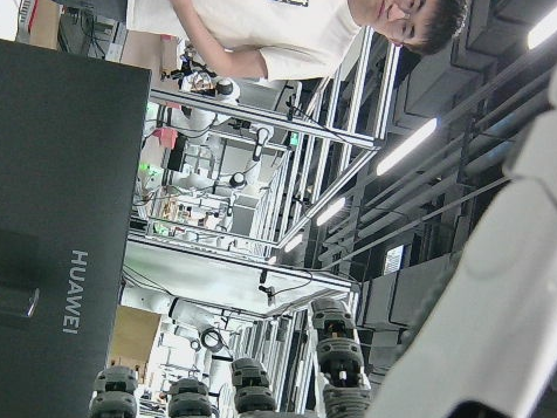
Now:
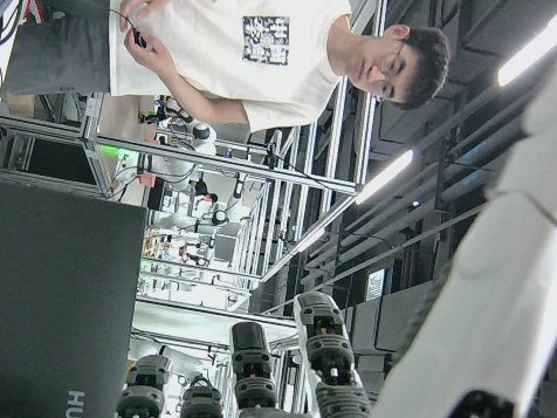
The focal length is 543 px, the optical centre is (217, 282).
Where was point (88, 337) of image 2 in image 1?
[91, 198]
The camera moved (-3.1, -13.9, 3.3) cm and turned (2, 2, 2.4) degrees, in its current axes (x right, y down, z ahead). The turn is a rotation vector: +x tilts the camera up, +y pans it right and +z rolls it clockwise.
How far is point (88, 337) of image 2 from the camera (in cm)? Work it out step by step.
Same point in image 1: (91, 198)
Lens distortion: small
Corrected for the turn = (91, 198) rotated by (-2, -2, -2.4) degrees = (68, 222)
Disparity in y = 222 - 337 = -115 px
Pixels from centre = 222 - 282 = -60 px
Depth = (focal length * move down - pixels from centre * move ahead) / disparity = (543 * (-13.9) - (-60) * 3.3) / (-115) = (-7547.7 - (-198)) / (-115) = -7349.7 / (-115) = 63.9 cm
